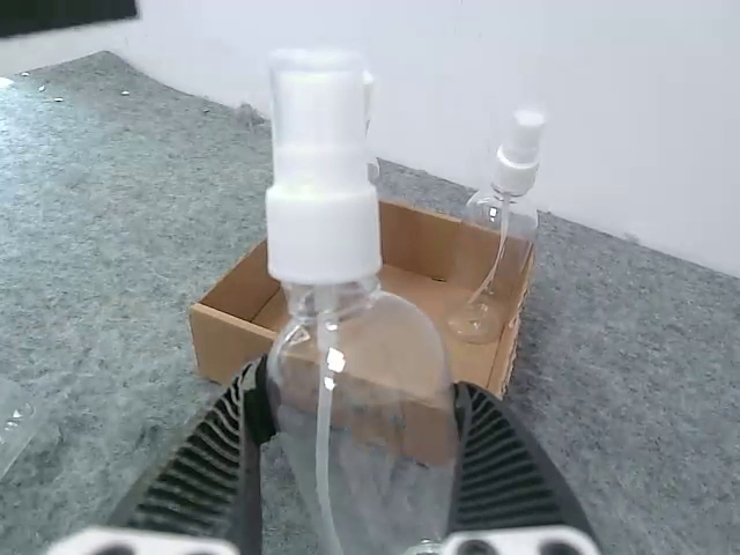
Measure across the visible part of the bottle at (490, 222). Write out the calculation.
Real size ~ 4.2 cm
Edge pixels: (463, 215), (536, 235)
Size in the image = sqrt((536 - 463)**2 + (235 - 215)**2) = 76 px
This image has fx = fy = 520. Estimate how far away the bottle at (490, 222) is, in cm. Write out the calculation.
Distance = focal length * real size / size in the image = 520 * 4.2 / 76 = 28.7 cm
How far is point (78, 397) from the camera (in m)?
0.278
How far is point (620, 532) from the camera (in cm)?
24.9
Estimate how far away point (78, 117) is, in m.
0.536
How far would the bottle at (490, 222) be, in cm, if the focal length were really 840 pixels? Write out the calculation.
Distance = focal length * real size / size in the image = 840 * 4.2 / 76 = 46.4 cm
